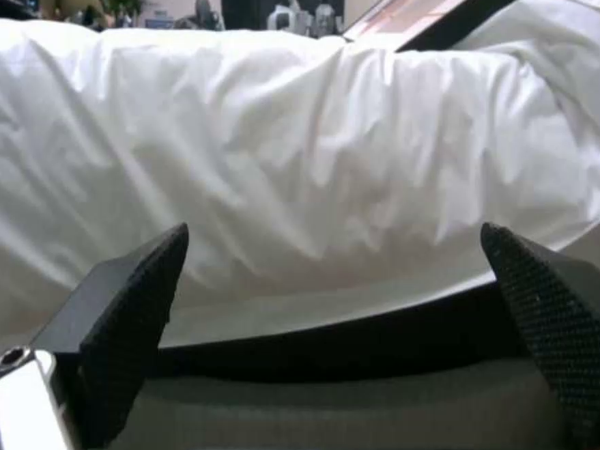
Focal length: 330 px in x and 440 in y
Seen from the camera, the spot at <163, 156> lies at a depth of 339 millimeters.
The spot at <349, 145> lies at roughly 347 millimeters from the camera.
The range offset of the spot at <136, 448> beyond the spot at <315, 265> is 139 millimeters.
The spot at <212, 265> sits 360 millimeters from the camera.
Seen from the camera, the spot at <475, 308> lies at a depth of 443 millimeters.
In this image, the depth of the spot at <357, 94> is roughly 354 millimeters.
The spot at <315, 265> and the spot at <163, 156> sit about 178 millimeters from each other.
